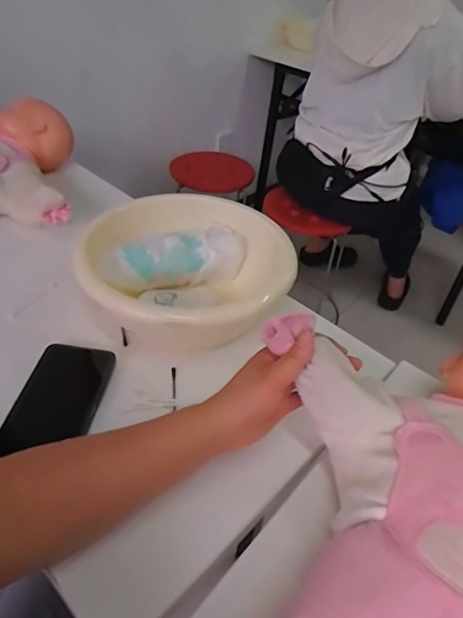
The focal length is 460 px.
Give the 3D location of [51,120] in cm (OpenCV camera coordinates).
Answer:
(-30.9, -32.4, 76.7)

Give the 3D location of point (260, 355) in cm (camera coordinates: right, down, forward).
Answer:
(2.5, 3.9, 38.7)

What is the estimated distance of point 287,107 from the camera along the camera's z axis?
187.7 centimetres

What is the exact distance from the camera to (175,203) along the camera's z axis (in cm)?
60.4

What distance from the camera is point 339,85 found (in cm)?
118.9

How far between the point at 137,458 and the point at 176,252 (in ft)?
0.93

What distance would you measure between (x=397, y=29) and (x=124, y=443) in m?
1.16

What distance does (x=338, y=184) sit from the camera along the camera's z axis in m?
1.27

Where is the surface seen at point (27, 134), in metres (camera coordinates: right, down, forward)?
(-0.347, -0.297, 0.761)

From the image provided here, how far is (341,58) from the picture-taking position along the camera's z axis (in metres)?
1.16

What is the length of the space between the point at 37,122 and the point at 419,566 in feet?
2.59

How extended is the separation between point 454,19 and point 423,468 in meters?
1.12

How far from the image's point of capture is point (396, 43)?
42.72 inches

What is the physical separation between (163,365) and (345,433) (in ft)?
0.69

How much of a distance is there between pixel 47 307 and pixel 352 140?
0.93 metres

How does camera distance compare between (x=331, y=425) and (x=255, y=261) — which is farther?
(x=255, y=261)

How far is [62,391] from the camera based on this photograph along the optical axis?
0.45 meters

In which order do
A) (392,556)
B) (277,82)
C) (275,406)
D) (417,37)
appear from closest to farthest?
(392,556), (275,406), (417,37), (277,82)

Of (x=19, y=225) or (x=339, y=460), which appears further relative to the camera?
(x=19, y=225)

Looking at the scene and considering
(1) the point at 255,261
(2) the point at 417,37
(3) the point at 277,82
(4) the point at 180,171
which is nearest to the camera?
(1) the point at 255,261

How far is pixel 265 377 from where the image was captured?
1.198ft

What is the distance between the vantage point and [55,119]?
0.77 metres

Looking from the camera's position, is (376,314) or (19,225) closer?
(19,225)
